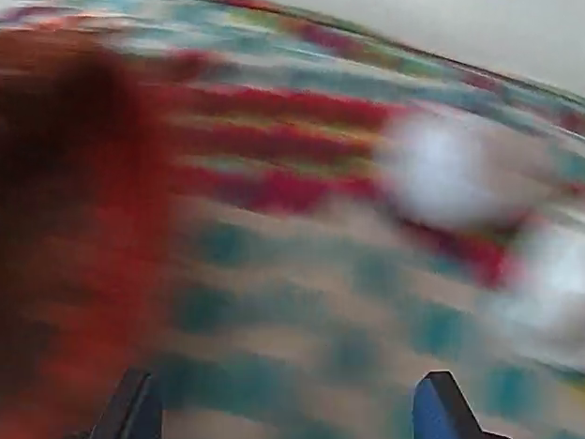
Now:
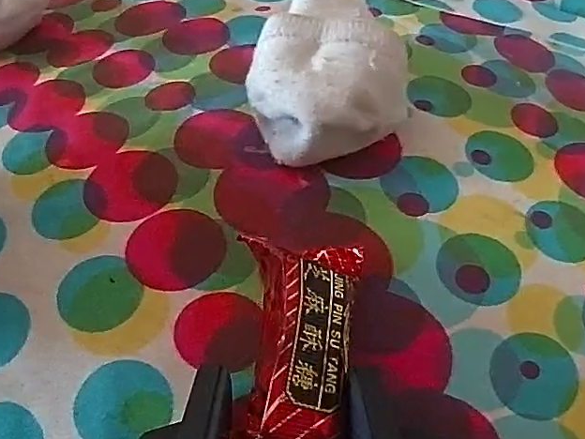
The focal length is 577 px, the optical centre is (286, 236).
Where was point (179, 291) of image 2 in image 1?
out of view
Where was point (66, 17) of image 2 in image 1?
hidden
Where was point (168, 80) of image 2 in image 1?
out of view
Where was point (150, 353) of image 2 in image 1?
out of view
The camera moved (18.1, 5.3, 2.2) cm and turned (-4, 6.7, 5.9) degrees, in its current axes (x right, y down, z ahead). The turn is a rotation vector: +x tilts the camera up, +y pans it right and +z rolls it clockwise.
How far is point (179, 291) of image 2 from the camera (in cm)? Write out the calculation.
Same point in image 1: out of view, so can't triangulate
Depth by eye ≈ 15.0 cm
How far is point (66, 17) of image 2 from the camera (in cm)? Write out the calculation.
Same point in image 1: hidden, so can't triangulate
Depth by eye ≈ 24.5 cm
